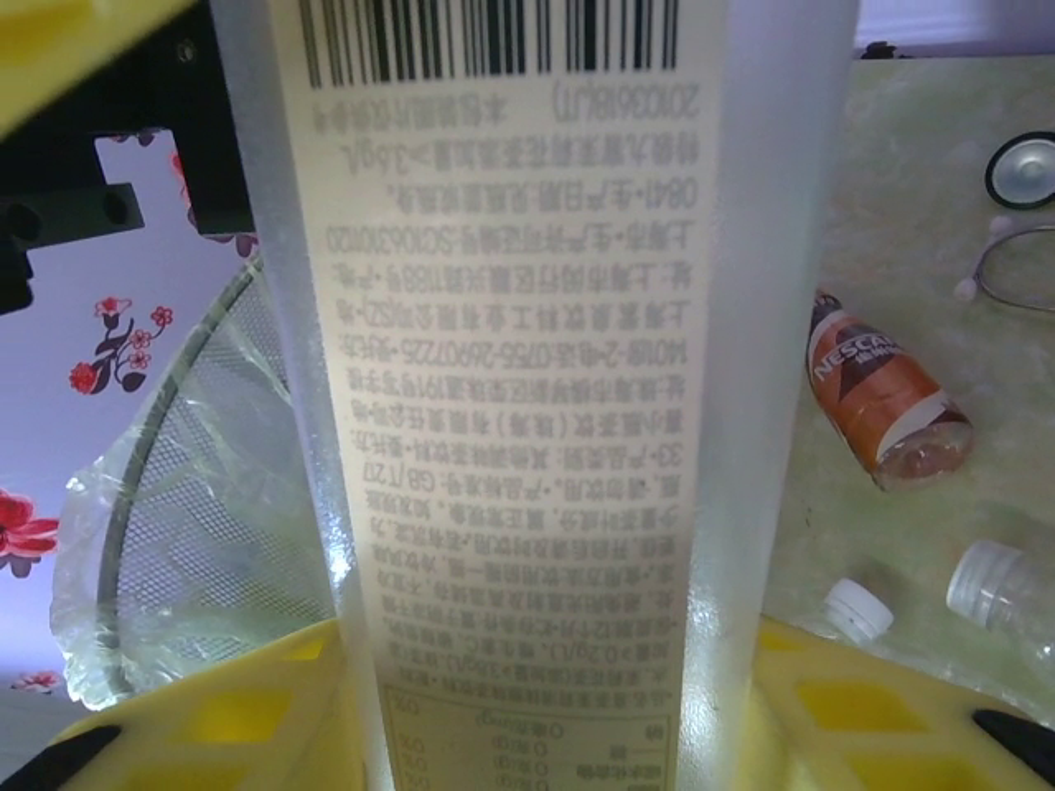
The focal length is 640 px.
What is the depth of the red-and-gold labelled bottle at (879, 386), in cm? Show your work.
Physical size ≈ 5.5 cm
Opposite edges: (834, 425), (912, 359)
Size in pixels = √((912 − 834)² + (425 − 359)²) = 102 px
Distance from the camera = focal length × physical size ÷ size in pixels = 640 × 5.5 ÷ 102 = 34.5 cm
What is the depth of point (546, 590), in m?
0.061
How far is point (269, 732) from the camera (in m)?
0.068
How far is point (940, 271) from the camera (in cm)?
42.1
